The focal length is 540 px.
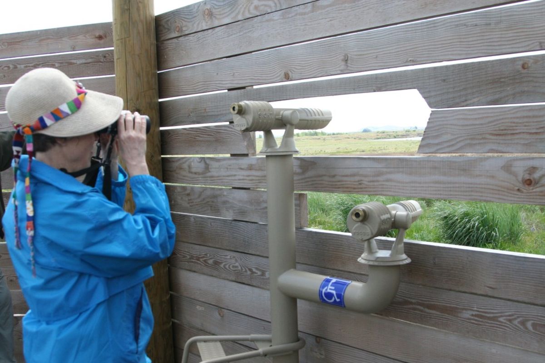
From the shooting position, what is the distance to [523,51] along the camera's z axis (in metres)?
1.62

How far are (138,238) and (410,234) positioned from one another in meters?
2.10

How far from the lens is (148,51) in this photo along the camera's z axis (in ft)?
9.74

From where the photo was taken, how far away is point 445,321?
1.88m

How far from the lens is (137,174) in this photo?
5.60 feet

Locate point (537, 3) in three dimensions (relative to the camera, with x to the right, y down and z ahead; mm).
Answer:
(777, -522, 1575)

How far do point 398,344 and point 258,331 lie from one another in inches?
32.5

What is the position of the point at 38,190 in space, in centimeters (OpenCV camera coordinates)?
(-70, 3, 161)

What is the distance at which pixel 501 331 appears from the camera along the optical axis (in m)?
1.74

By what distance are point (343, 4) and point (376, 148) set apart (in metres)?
0.57

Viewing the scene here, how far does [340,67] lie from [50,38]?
2.17 metres

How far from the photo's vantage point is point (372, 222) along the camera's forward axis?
5.49ft

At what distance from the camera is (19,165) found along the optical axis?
1614mm

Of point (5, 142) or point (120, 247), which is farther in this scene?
point (5, 142)

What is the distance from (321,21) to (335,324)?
1.25m

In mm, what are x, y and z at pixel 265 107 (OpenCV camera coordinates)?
(-27, -268, 1944)

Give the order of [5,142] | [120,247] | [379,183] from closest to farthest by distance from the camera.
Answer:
[120,247] → [379,183] → [5,142]

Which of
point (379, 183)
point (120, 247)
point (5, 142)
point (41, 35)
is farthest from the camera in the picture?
point (41, 35)

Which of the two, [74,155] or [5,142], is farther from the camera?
[5,142]

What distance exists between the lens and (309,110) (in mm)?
2055

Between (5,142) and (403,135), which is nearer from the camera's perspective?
(403,135)

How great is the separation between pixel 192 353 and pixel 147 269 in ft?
4.90

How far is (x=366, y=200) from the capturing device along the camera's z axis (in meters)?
3.81
